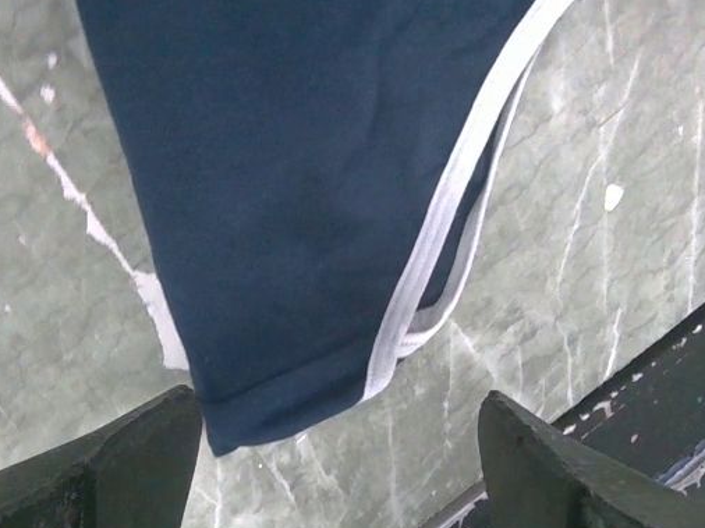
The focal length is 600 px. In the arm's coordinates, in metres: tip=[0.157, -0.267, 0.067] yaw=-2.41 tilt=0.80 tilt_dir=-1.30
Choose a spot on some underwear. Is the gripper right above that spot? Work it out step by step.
Underwear: pixel (311, 106)
Where the gripper would land: (274, 352)
Offset right in the image ≈ 0.012 m
Offset up in the image ≈ 0.076 m
Image right, in the arm's axes = (cos(yaw), sin(yaw)) = (cos(-2.41), sin(-2.41)) = (-0.744, -0.668)
Image up, in the arm's axes = (-sin(yaw), cos(yaw)) = (0.668, -0.744)
Move = offset right × image right + offset up × image up = 0.012 × (-0.744, -0.668) + 0.076 × (0.668, -0.744) = (0.042, -0.065) m
New position = tip + move = (0.157, -0.267) + (0.042, -0.065) = (0.199, -0.332) m
Length of the move = √(0.042² + (-0.065)²) = 0.077 m
Lined up (within 0.02 m)? 0.077 ≥ 0.02, so no
